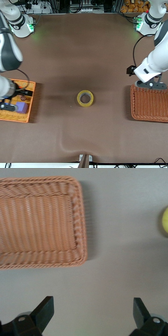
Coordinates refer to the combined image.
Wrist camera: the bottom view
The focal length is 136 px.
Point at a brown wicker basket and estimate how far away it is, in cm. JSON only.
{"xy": [80, 234], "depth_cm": 38.0}
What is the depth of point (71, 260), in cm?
41.9
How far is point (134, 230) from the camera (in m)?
0.442
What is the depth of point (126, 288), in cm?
50.4
